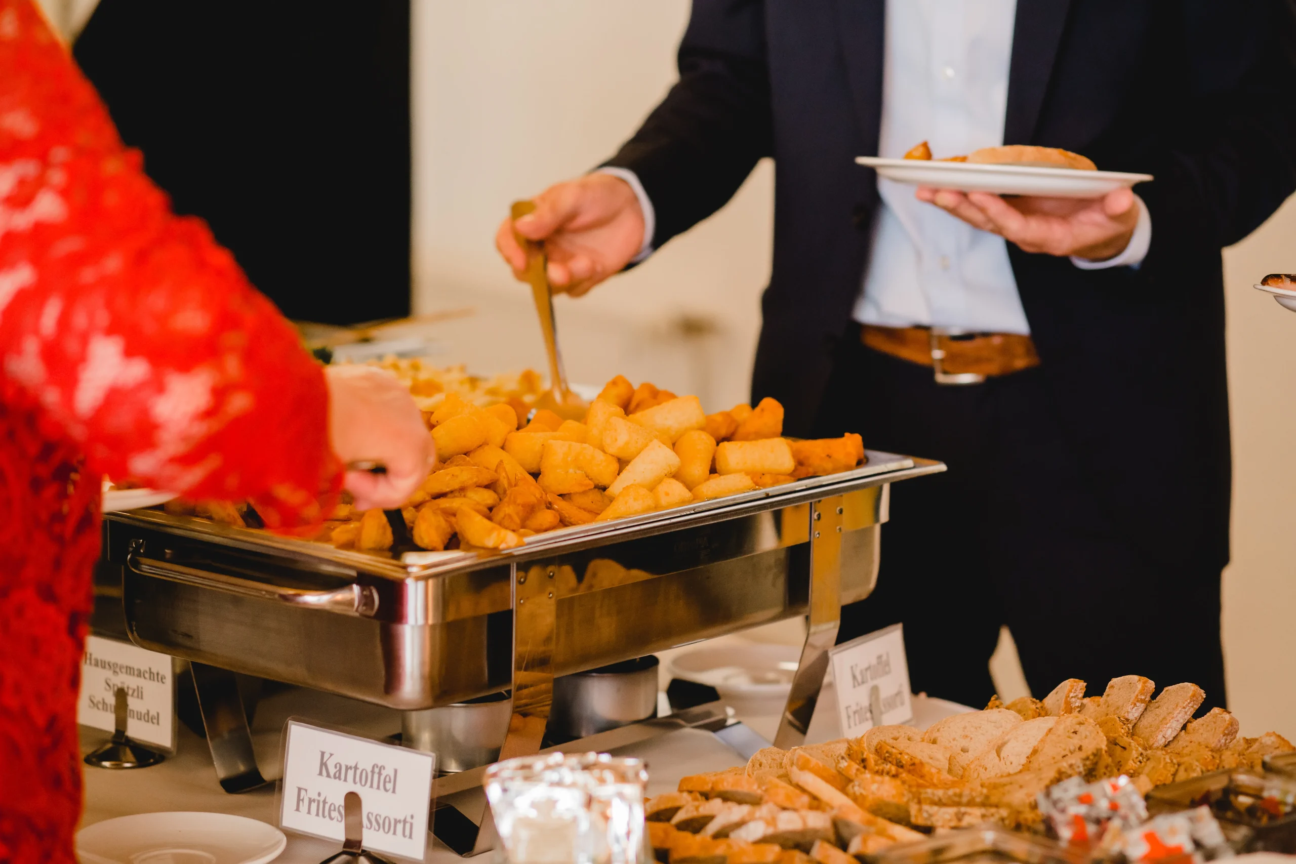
Tell me which of the stainless steel chafing dish and the white ceramic plate at <1003, 176> sits nearer to the lens.
stainless steel chafing dish
Tell me which of the surface at <961, 677> and the metal serving spoon sits nearer to the lens.
metal serving spoon
Tell me which of the sign card holder at <127, 702> and the surface at <1198, 529> sits nearer to the lens.
sign card holder at <127, 702>
